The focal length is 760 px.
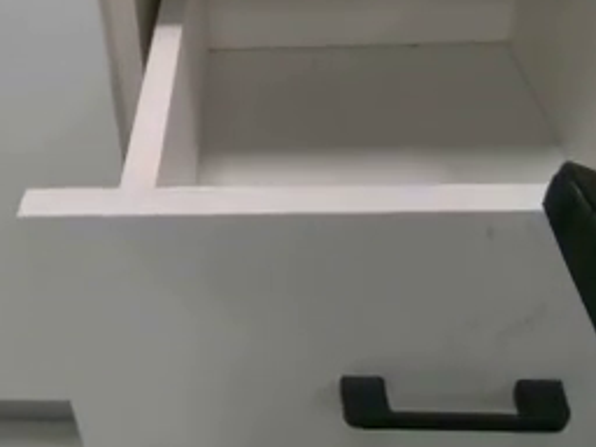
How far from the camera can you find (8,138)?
1.700 feet

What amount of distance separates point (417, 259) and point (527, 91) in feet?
1.33

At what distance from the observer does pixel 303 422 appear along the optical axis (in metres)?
0.37

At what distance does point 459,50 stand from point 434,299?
437mm

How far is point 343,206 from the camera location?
28.4 cm

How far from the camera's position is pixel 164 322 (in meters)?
0.32

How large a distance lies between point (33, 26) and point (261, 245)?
0.877ft

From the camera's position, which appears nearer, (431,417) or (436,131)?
(431,417)

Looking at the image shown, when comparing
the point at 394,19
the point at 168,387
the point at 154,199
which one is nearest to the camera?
the point at 154,199

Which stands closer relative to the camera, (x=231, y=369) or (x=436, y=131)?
(x=231, y=369)

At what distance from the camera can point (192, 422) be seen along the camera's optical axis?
1.206 feet

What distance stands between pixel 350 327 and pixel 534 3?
0.44m

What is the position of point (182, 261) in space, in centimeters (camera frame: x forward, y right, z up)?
(29.5, -4.5, -1.5)

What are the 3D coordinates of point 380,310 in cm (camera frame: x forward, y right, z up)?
(32.1, 3.3, -3.6)

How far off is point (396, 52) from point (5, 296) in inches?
15.84

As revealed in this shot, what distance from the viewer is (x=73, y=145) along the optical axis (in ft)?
1.72

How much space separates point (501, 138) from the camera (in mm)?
617

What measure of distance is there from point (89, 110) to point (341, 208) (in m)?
0.28

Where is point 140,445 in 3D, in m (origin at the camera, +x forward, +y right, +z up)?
(0.377, -0.079, -0.112)

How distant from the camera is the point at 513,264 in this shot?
30.7 centimetres

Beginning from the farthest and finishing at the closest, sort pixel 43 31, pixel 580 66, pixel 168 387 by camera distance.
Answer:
pixel 580 66, pixel 43 31, pixel 168 387

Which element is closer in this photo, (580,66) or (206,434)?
(206,434)

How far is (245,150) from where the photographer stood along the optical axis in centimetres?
60.4
